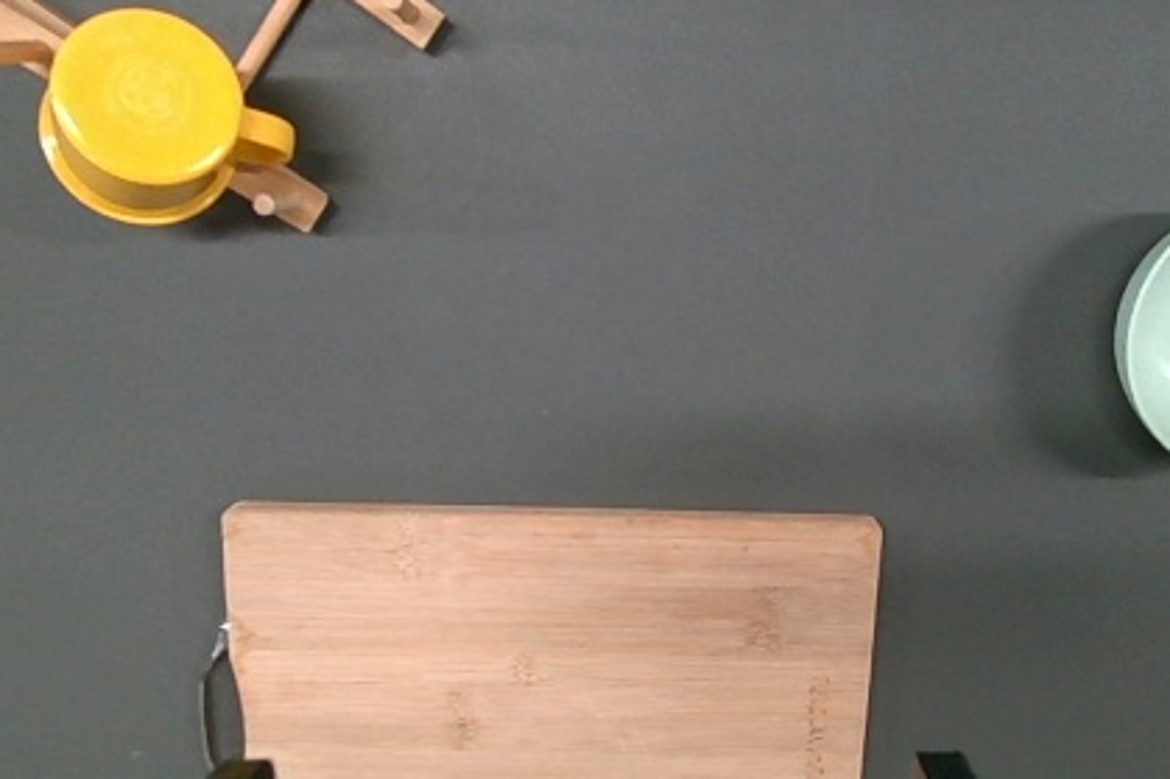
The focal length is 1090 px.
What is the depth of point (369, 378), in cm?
53.6
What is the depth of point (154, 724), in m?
0.57
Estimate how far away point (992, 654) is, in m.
0.58
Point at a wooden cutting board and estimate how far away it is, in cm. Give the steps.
Location: (526, 713)
Edge pixels: (243, 713), (862, 726)
Span in pixels = √((862 - 243)² + (726 - 713)²) = 619 px
Physical span ≈ 32.6 cm
Distance from the camera = focal length · physical span / span in pixels = 1090 · 32.6 / 619 = 57.4 cm
